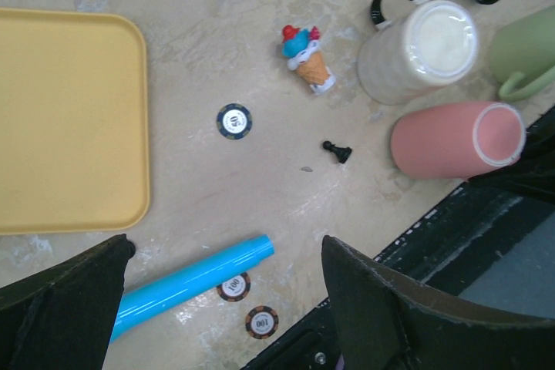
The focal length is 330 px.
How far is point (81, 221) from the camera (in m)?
0.35
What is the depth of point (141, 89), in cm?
35.0
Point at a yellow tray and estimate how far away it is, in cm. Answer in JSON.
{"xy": [29, 135], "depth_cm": 33.4}
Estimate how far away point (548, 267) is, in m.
0.44
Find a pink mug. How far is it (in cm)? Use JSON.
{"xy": [461, 139], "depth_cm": 30.3}
